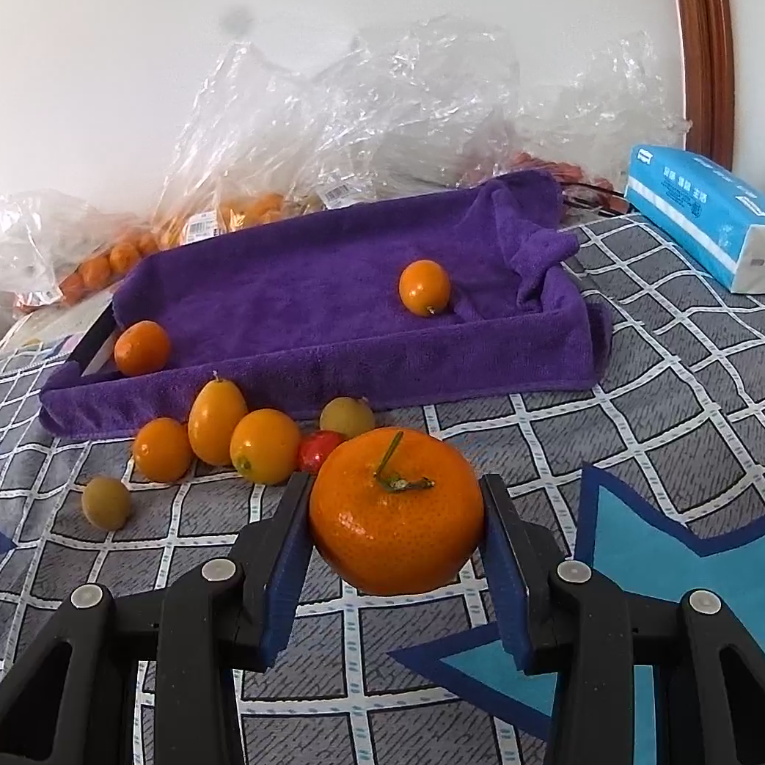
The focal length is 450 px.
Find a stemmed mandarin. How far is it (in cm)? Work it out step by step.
Pixel: (395, 509)
Edge pixels: (309, 511), (483, 511)
Size in the image = 483 - 309 = 174 px
Physical size ≈ 4.0 cm
Distance from the camera = focal length · physical size / size in the image = 450 · 4.0 / 174 = 10.3 cm
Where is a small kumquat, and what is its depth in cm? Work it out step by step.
Pixel: (423, 287)
Edge pixels: (398, 293), (450, 283)
Size in the image = √((450 - 398)² + (293 - 283)²) = 53 px
Physical size ≈ 3.2 cm
Distance from the camera = focal length · physical size / size in the image = 450 · 3.2 / 53 = 27.2 cm
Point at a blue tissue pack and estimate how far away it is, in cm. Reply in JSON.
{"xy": [717, 215], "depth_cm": 23.5}
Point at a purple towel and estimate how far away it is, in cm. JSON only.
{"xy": [314, 304], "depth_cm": 31.1}
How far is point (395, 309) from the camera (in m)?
0.286
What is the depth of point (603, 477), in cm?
16.9
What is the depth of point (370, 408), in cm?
21.0
